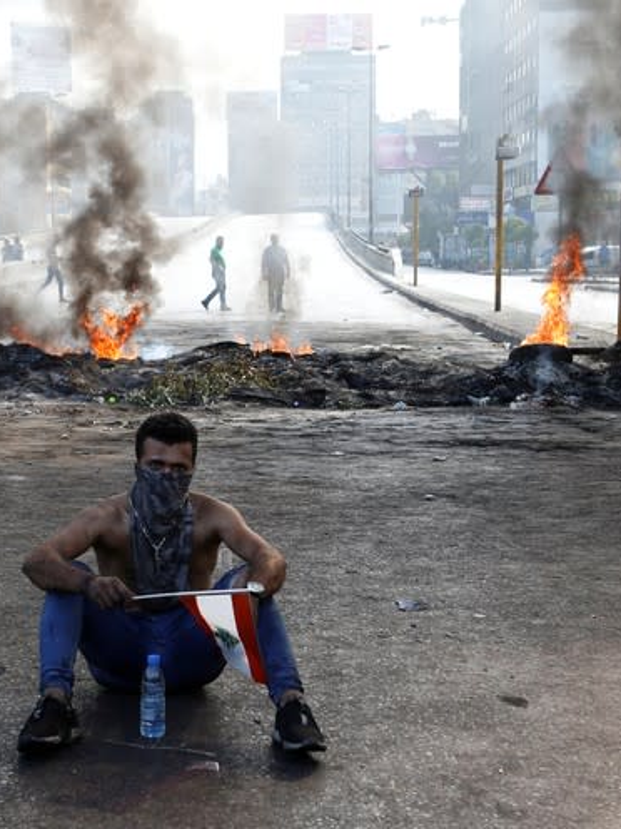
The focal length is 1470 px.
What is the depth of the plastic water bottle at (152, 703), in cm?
441.4
